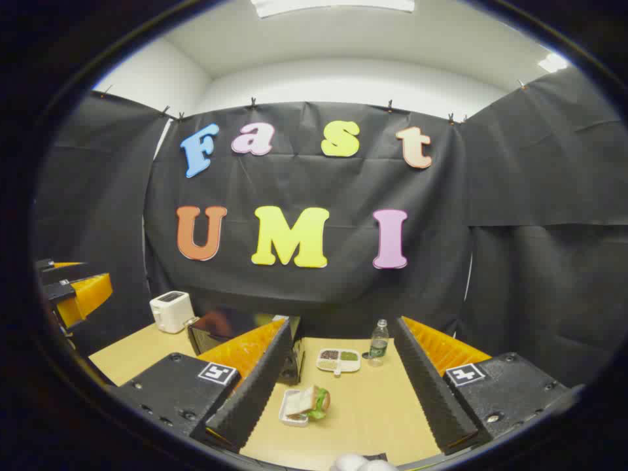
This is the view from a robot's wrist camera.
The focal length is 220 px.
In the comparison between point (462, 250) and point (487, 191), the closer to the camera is point (487, 191).
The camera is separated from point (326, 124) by 95.2 centimeters.
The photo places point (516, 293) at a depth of 50.0 centimeters.
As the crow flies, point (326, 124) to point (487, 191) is 89.6 centimeters.
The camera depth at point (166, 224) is 96.3 centimeters.
